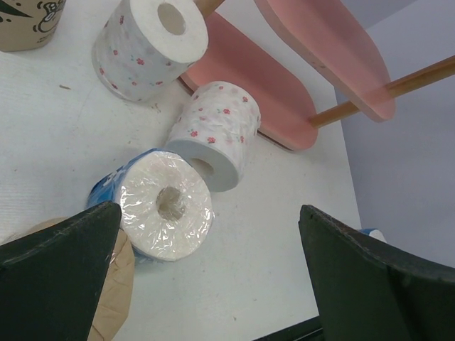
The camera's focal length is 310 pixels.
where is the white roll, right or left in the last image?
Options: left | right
left
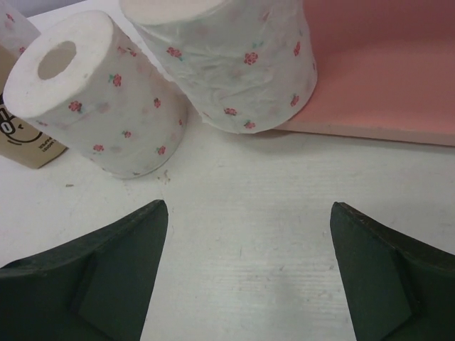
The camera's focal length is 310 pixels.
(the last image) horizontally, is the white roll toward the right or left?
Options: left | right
left
